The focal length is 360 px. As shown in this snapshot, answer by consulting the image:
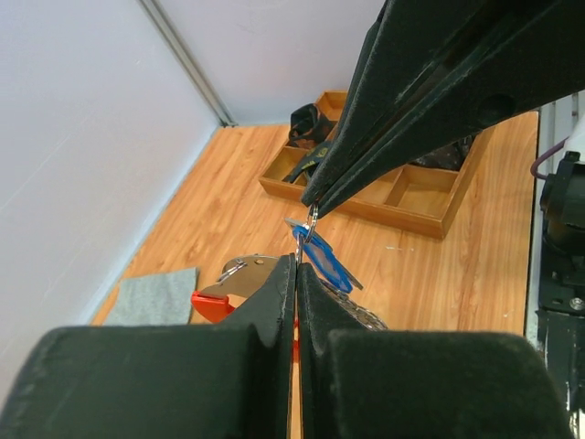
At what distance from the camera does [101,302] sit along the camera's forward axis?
0.710 meters

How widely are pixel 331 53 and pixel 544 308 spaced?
1.870 feet

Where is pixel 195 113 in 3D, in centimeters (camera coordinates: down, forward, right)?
(-27.4, 89.5, -25.9)

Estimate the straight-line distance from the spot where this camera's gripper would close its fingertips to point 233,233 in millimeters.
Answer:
545

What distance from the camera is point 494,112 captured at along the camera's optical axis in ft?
0.288

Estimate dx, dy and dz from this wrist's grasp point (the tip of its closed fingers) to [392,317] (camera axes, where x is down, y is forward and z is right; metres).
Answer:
(0.108, 0.324, 0.126)

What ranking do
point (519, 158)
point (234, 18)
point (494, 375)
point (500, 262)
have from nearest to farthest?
point (494, 375)
point (500, 262)
point (519, 158)
point (234, 18)

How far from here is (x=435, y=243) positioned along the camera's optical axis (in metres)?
0.513

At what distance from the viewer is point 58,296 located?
2.151 feet

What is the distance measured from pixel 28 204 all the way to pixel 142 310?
0.866ft

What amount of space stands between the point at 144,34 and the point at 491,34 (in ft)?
2.810

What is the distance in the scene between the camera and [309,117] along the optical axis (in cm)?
69.4

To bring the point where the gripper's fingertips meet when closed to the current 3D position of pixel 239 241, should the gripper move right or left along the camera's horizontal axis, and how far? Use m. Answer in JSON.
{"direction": "left", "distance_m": 0.109}

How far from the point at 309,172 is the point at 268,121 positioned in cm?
37.0

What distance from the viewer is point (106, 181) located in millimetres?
716

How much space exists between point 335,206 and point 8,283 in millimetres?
681

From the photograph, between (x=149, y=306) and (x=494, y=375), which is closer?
(x=494, y=375)

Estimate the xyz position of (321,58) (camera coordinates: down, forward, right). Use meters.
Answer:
(-0.333, 0.723, 0.047)

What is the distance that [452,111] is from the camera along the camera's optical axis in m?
0.092

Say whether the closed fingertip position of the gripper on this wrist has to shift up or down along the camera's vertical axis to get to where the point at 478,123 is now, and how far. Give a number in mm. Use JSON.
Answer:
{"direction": "up", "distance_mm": 44}

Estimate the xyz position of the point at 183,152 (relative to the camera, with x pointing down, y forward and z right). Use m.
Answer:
(-0.173, 0.877, -0.283)

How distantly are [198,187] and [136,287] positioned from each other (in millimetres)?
264

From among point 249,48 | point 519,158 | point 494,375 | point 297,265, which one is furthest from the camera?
point 249,48

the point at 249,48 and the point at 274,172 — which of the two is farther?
the point at 249,48

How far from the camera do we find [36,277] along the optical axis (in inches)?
24.50

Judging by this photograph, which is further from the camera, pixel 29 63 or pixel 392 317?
pixel 29 63

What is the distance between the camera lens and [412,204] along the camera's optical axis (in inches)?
22.12
